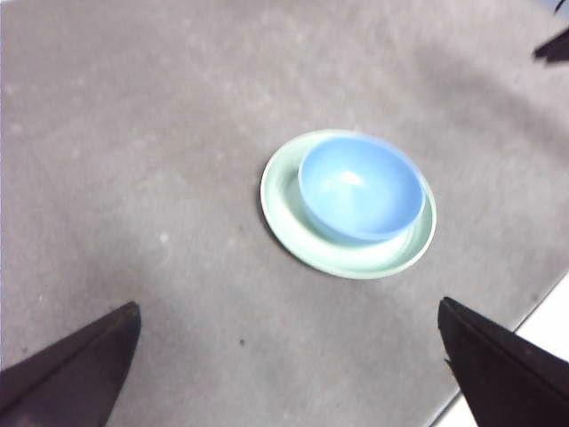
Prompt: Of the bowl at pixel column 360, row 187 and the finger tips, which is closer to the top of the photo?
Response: The bowl at pixel column 360, row 187 is closer to the top edge than the finger tips.

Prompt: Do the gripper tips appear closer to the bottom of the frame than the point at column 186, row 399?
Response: No.

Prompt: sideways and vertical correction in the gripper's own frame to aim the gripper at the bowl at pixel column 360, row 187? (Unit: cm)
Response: You'd move 8.3cm to the right and 7.0cm down.

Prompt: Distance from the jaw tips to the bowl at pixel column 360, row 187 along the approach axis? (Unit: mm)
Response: It's 366mm.

